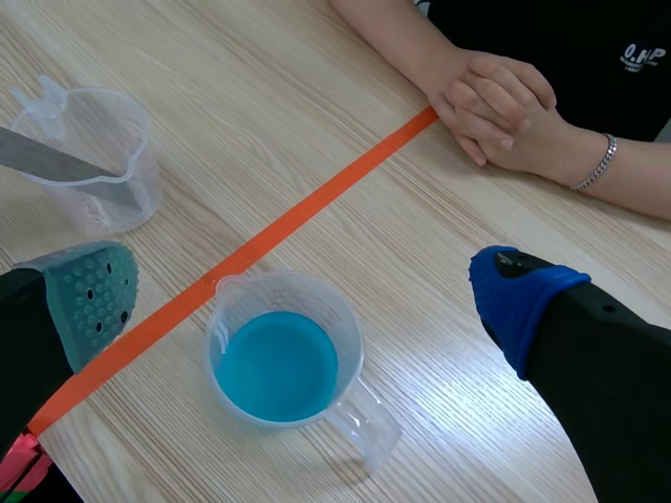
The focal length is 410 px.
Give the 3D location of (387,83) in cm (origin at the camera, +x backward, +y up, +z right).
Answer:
(-50.8, 20.6, 5.6)

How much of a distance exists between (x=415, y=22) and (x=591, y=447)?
1.691 feet

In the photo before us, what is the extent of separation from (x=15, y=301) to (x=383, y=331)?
29.5cm

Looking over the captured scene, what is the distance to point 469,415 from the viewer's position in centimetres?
32.5

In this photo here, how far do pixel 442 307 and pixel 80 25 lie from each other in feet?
1.675

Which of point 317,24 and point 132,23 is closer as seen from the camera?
point 132,23

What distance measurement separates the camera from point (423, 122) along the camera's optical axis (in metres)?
0.483

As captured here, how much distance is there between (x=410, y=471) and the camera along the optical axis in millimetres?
298

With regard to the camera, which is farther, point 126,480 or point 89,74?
point 89,74

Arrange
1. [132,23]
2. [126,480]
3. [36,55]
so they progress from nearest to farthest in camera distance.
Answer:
1. [126,480]
2. [36,55]
3. [132,23]

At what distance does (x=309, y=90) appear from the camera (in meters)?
0.477

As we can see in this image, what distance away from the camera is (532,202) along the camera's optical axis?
0.449m

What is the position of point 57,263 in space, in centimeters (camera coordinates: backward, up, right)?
(-8.5, -0.3, -6.0)

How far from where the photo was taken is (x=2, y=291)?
75 millimetres

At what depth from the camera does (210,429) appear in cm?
28.9

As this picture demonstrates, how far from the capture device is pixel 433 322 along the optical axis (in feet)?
1.177

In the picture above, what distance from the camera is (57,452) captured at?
0.267m

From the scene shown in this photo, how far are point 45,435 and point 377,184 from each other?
340 mm

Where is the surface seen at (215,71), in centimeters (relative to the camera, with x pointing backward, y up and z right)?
(-46.7, 20.3, -14.5)

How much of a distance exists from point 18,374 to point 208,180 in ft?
1.097

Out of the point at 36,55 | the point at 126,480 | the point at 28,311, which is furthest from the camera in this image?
the point at 36,55

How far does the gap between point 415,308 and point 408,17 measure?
1.164 ft

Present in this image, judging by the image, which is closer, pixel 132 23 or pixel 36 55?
pixel 36 55
